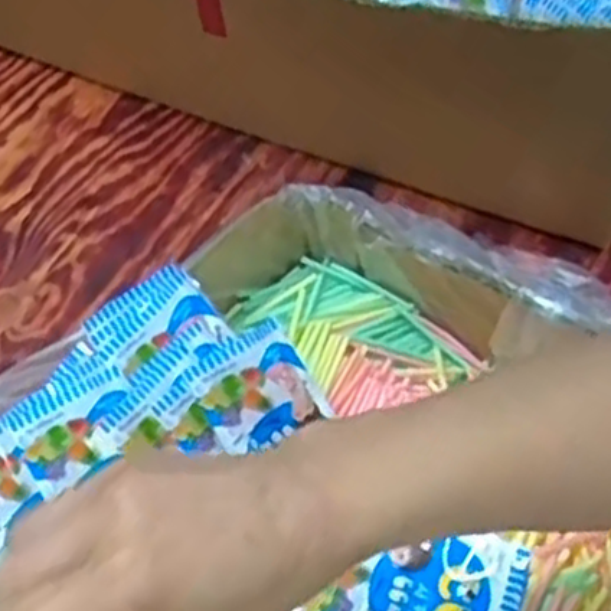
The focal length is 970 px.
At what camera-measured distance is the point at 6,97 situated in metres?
0.917

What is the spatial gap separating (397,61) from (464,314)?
0.204 metres

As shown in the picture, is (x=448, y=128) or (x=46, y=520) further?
(x=448, y=128)

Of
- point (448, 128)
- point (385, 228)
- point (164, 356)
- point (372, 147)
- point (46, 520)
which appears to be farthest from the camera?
point (372, 147)

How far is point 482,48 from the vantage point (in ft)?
2.037

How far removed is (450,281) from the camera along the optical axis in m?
0.569

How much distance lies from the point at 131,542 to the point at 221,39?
1.781ft

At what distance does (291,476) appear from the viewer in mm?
345

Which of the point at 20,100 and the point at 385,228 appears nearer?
the point at 385,228

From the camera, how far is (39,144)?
88.0 cm

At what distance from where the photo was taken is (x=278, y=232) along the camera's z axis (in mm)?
595

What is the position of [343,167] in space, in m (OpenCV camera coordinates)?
(0.033, -0.119, 0.836)

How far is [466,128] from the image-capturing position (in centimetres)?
70.1

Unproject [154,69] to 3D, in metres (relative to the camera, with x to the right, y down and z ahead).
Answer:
(-0.136, -0.213, 0.858)

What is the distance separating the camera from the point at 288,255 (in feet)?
2.046

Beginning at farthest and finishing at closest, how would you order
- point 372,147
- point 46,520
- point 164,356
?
point 372,147, point 164,356, point 46,520

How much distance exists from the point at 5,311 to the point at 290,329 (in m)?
0.270

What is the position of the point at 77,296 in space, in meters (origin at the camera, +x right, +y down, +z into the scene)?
(-0.181, -0.007, 0.766)

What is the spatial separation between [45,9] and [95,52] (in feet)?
0.198

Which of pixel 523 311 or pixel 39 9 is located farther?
pixel 39 9

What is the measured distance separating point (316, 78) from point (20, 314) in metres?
0.293

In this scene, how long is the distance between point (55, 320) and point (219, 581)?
453 mm

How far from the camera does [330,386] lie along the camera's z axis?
573 millimetres
